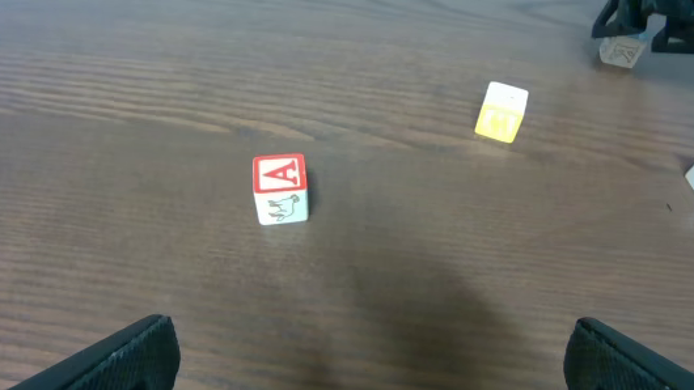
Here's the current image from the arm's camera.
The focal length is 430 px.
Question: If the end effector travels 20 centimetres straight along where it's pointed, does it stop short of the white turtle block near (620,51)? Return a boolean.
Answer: True

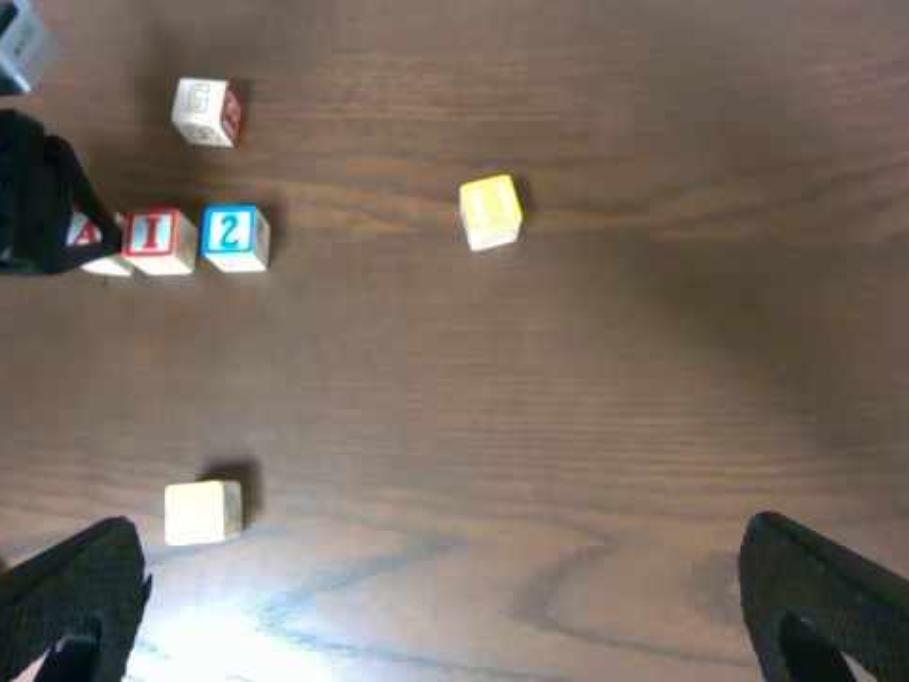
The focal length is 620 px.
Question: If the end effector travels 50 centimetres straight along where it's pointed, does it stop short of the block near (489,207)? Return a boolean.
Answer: False

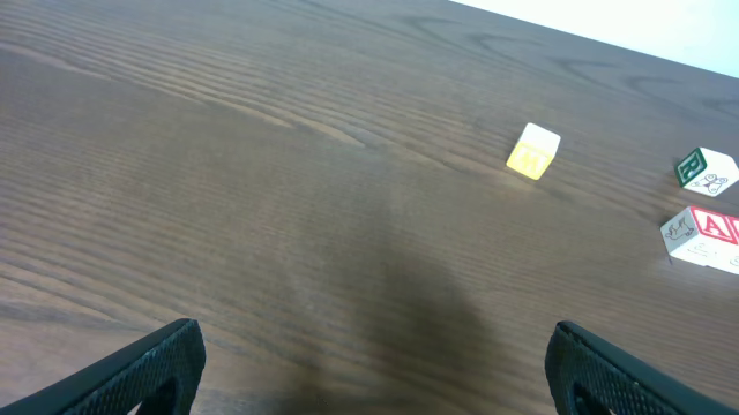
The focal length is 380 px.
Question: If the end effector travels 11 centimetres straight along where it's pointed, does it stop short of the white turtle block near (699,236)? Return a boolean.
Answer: True

